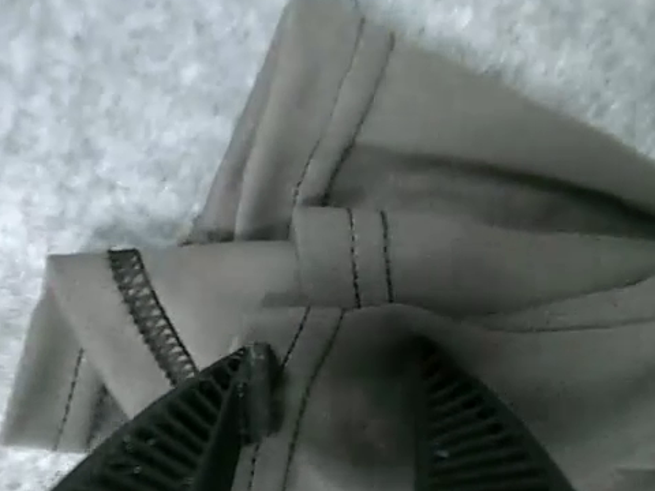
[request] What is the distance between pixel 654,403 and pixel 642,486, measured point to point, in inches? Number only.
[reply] 1.3
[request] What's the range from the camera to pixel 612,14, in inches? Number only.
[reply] 5.0
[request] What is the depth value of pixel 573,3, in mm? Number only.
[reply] 126
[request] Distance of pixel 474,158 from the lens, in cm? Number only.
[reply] 12.7
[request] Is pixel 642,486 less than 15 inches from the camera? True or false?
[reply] True
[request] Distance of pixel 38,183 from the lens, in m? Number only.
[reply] 0.134
